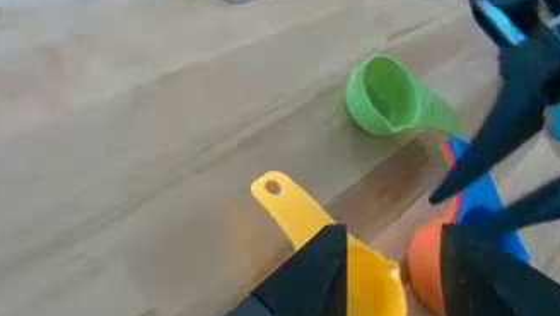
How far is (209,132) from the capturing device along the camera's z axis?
384 mm

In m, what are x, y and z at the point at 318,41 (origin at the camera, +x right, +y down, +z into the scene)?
(0.034, -0.099, 0.470)

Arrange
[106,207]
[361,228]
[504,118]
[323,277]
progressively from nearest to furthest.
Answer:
[323,277] < [504,118] < [106,207] < [361,228]

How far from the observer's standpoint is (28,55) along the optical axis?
1.120ft

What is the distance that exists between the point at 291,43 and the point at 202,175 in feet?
0.48

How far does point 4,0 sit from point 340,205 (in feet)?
0.83

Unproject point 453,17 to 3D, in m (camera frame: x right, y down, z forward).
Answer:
(0.193, -0.156, 0.594)

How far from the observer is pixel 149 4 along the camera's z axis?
39.7 centimetres

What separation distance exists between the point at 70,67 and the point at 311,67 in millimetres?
184

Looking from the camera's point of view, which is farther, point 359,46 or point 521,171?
point 521,171

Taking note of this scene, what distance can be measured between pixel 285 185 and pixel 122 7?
0.16 m

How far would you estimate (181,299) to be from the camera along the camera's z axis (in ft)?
1.09

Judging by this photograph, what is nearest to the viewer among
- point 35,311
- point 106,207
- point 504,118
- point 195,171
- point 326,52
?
point 504,118

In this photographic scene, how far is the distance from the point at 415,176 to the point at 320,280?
408mm

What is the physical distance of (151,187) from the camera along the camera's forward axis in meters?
0.35

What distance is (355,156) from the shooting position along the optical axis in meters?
0.44

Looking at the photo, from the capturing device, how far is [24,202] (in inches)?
12.28

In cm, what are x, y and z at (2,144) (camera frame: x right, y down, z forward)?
(-14.8, -0.7, 31.7)

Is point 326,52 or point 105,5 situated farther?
point 326,52

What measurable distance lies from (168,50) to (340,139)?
14.7 centimetres

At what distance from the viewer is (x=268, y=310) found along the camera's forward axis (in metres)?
0.07

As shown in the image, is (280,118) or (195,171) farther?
(280,118)

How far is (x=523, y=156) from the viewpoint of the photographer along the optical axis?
0.57 meters
